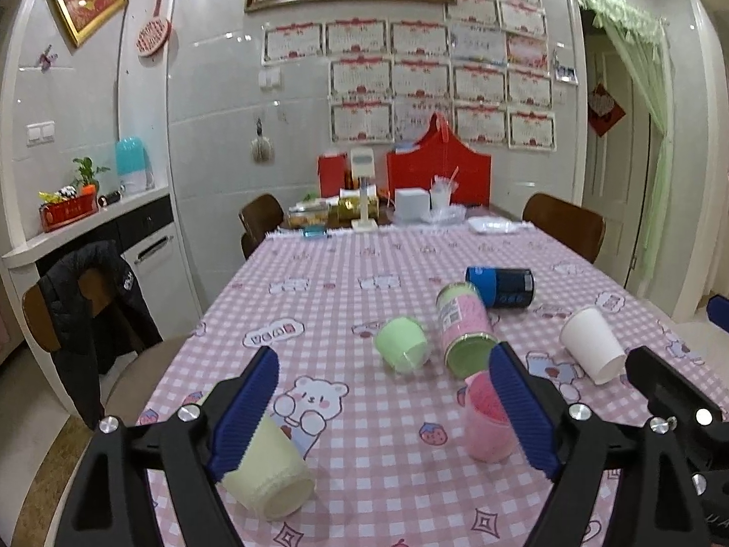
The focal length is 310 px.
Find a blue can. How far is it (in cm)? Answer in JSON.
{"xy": [501, 286], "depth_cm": 46.0}
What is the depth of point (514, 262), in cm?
66.6
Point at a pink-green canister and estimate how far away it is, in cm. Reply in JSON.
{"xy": [464, 329], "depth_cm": 33.4}
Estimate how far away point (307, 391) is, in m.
0.333
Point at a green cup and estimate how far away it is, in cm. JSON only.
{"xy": [403, 345], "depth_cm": 34.2}
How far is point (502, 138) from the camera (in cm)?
131.1
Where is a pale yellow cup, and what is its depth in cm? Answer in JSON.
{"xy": [266, 476], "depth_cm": 16.9}
